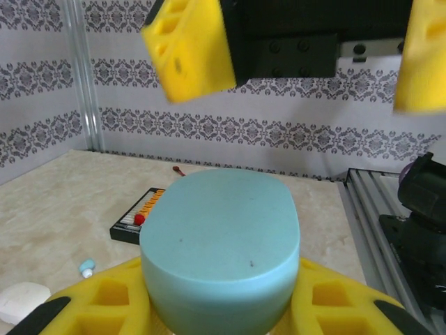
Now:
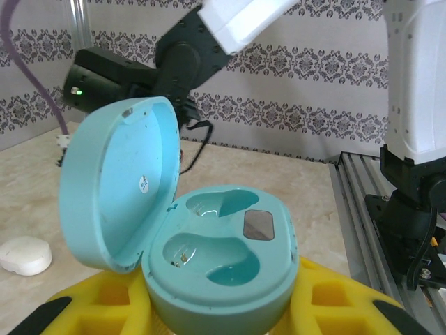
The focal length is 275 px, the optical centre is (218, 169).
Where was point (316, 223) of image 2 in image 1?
[330, 250]
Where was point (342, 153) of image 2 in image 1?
[350, 169]
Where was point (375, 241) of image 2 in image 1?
[396, 267]
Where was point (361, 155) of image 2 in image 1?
[369, 171]
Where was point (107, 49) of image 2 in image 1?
[107, 76]
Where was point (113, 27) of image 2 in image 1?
[112, 55]
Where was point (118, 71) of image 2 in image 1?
moved
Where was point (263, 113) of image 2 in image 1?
[267, 133]
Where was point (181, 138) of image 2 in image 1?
[184, 161]
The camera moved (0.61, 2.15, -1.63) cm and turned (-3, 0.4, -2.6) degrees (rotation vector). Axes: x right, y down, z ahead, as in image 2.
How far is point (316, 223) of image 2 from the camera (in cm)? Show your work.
In image 1: (330, 250)
Lens distortion: small
With the camera's turn undone = (330, 250) rotated by (3, -0.4, 2.6) degrees = (323, 239)
Disparity in y = 239 - 223 = 16 px
Pixels from centre = 239 - 169 = 70 px
Depth = (focal length * move down - pixels from centre * move ahead) / disparity = (275 * 2.15 - 70 * (-1.63)) / 16 = (591.25 - (-114.1)) / 16 = 705.35 / 16 = 44.1 cm
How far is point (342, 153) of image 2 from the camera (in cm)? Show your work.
In image 1: (350, 169)
Lens distortion: small
With the camera's turn undone = (350, 169) rotated by (3, -0.4, 2.6) degrees = (348, 161)
Disparity in y = 161 - 153 = 8 px, too small to triangulate
Depth: about 70.6 cm
